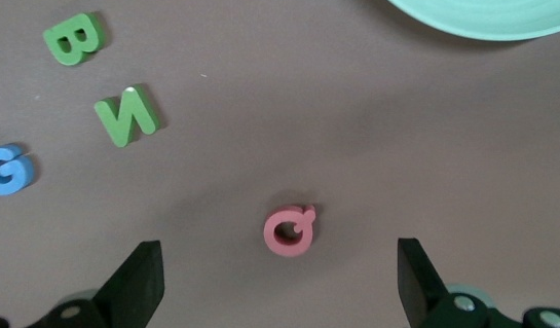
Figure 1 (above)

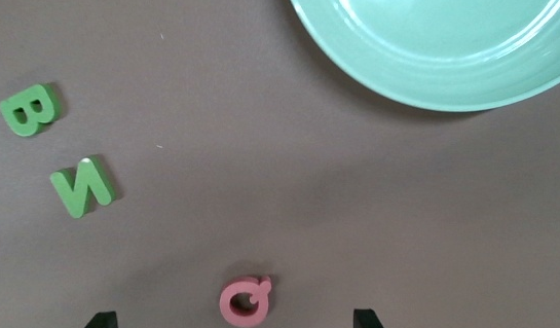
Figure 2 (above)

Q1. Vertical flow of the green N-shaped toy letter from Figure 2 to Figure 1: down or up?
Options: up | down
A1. up

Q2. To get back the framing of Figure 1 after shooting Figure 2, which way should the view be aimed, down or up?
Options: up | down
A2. down

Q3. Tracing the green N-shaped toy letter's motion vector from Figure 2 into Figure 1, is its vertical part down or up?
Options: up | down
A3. up

